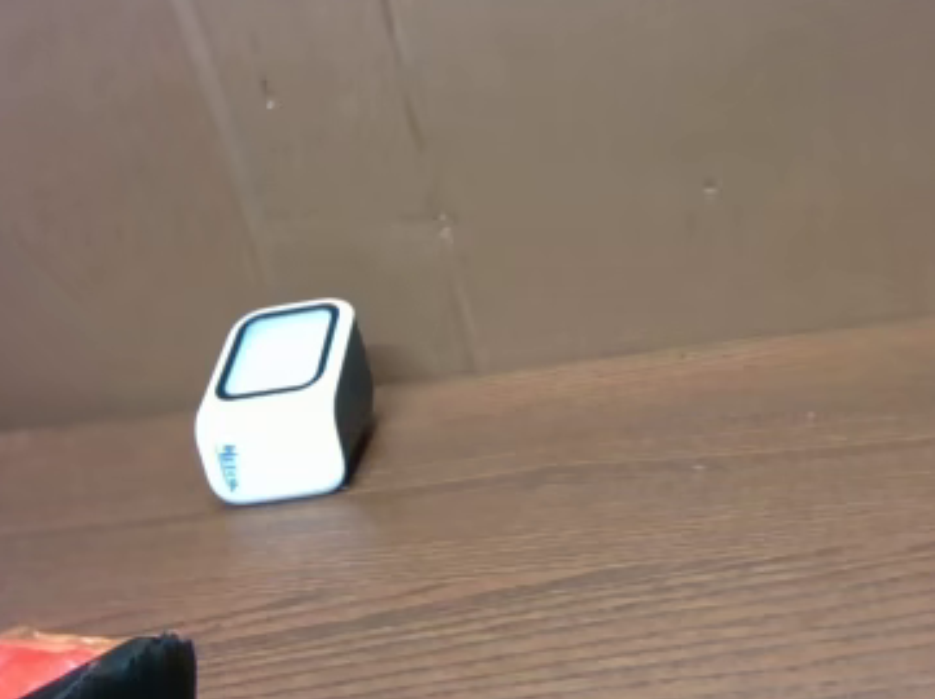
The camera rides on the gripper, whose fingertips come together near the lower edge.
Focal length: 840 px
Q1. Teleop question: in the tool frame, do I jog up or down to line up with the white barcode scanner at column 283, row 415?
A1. down

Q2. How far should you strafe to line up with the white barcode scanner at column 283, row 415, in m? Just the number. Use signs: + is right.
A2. -0.187

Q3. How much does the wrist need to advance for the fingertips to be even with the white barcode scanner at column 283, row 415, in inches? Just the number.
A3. 14.8

